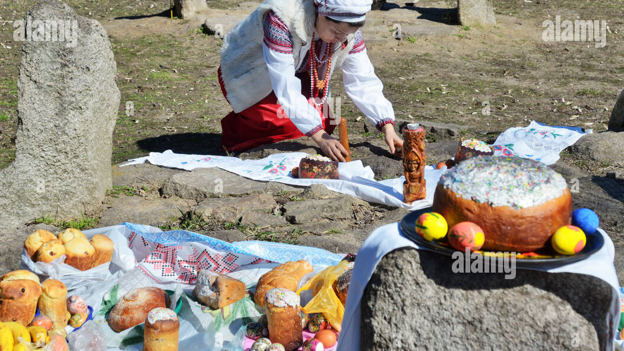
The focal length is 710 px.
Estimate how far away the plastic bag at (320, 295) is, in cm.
311.1
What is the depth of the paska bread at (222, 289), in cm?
331.2
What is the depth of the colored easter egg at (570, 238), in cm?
209.2
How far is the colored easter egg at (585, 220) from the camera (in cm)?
230.1
